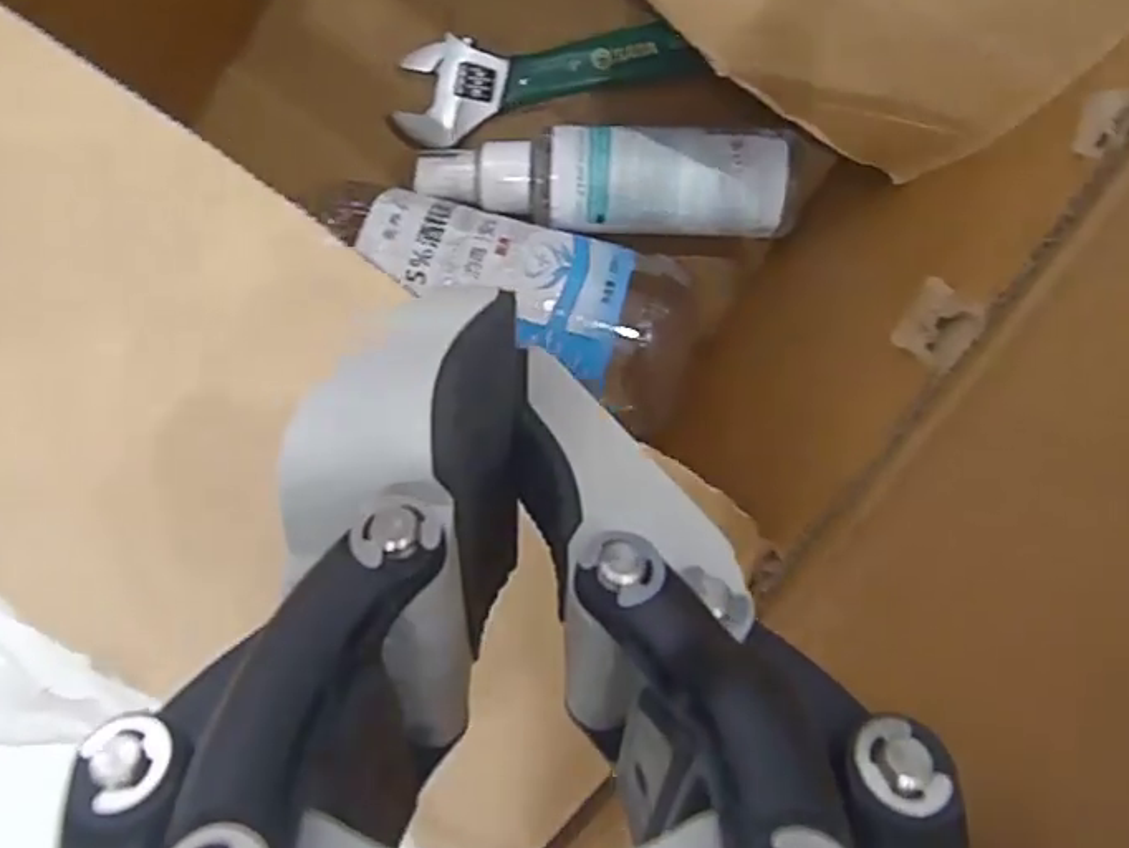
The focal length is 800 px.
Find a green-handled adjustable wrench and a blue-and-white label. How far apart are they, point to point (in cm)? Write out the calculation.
Green-handled adjustable wrench: at (475, 81), depth ≈ 30.8 cm
Blue-and-white label: at (571, 282), depth ≈ 26.5 cm
Gap in the image plane ≈ 9.0 cm
Depth gap = 30.8 − 26.5 = 4.3 cm
Total distance = √(gap in the image plane² + depth gap²) = √(9.0² + 4.3²) = 10.0 cm
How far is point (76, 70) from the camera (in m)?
0.162
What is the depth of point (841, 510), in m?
0.172
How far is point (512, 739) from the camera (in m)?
0.183
